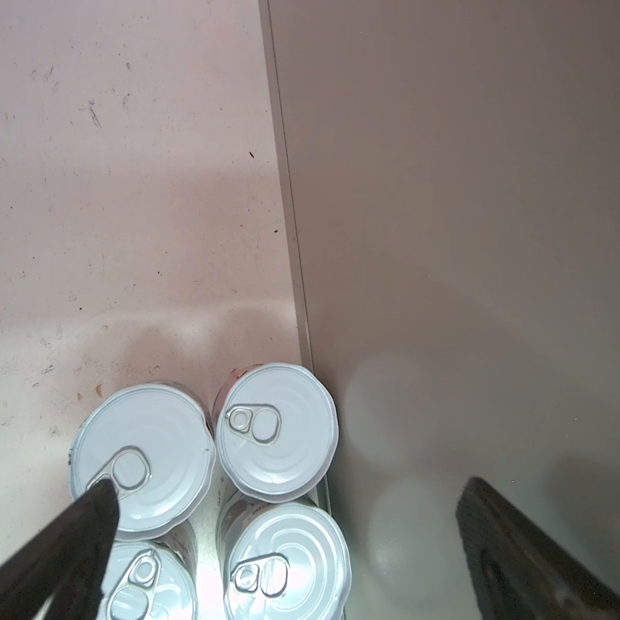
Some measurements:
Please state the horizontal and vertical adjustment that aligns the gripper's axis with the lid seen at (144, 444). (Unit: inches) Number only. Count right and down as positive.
[-3.0, 2.4]
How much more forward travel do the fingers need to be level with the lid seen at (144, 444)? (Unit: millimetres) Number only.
77
